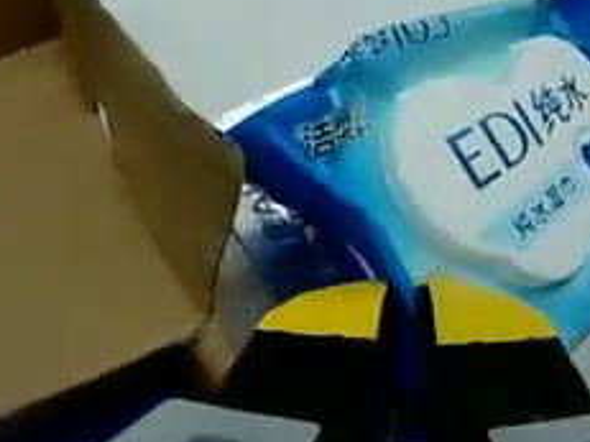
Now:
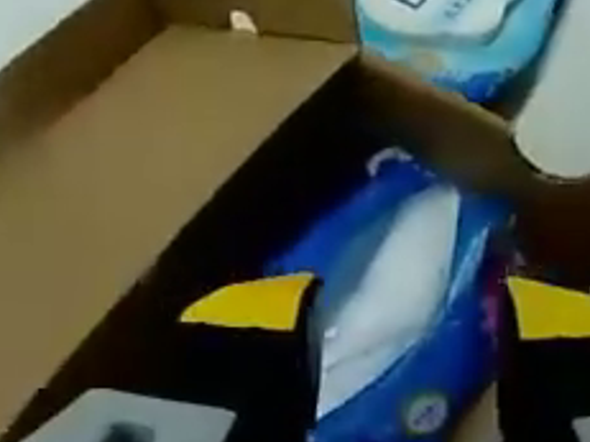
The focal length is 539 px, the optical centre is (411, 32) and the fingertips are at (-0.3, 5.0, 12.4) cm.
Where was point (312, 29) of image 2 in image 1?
[165, 232]
